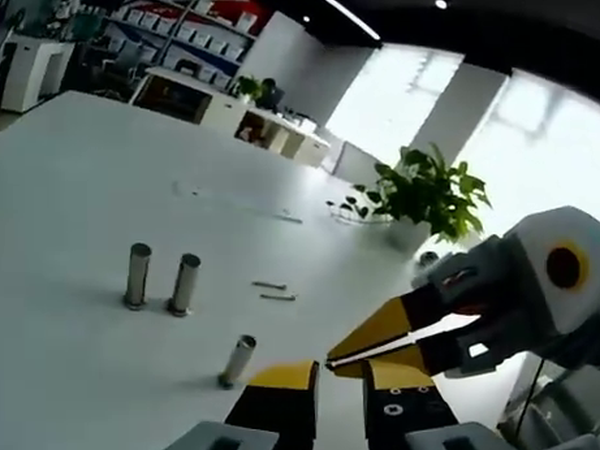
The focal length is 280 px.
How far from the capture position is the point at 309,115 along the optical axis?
15.515 ft

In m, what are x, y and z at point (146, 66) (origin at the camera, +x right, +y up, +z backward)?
(-2.590, 2.579, -3.462)

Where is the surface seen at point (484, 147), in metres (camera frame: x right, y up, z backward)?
(1.836, 0.821, -2.262)

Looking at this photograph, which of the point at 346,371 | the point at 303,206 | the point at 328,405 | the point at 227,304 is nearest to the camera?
the point at 346,371

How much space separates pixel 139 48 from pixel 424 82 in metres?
4.391

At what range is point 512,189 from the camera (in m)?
2.003

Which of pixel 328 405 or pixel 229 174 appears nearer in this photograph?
pixel 328 405

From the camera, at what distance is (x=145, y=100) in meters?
3.543

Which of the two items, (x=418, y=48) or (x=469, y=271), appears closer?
(x=469, y=271)

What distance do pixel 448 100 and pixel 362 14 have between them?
2.428 metres

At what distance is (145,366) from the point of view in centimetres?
18.1

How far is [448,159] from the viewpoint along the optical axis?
2421 mm

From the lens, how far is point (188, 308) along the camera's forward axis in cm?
25.5

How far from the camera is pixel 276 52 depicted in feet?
14.648

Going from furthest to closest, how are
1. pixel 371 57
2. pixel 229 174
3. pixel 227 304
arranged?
pixel 371 57 → pixel 229 174 → pixel 227 304

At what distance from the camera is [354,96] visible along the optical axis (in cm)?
394.6

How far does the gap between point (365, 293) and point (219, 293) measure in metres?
0.277

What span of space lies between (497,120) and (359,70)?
255.1 centimetres

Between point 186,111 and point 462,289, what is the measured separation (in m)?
4.662

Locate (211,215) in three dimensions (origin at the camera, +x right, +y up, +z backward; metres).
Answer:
(-0.150, 0.017, -0.452)

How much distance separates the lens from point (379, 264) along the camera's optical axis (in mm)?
643

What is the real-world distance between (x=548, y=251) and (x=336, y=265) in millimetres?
431
